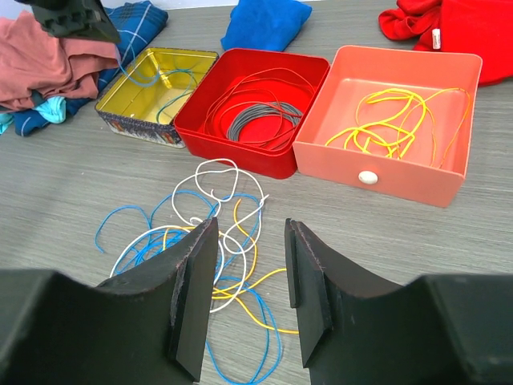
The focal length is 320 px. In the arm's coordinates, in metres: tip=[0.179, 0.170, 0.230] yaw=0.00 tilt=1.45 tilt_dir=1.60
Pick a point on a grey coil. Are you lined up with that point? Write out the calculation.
Grey coil: at (257, 111)
Where the gripper would land if lowered vertically: (305, 320)
Error right in the image ≈ -0.050 m
Error up in the image ≈ 0.310 m
Image right, in the arm's axes = (cos(yaw), sin(yaw)) = (cos(0.00), sin(0.00)) = (1.000, 0.000)
Image up, in the arm's axes = (-sin(yaw), cos(yaw)) = (0.000, 1.000)
Move = error right × image right + error up × image up = -0.050 × (1.000, 0.000) + 0.310 × (0.000, 1.000) = (-0.050, 0.310) m
New position = tip + move = (0.179, 0.170) + (-0.050, 0.310) = (0.129, 0.480) m
Length of the move = √((-0.050)² + 0.310²) = 0.314 m
Lined up (within 0.02 m)? 0.314 ≥ 0.02, so no
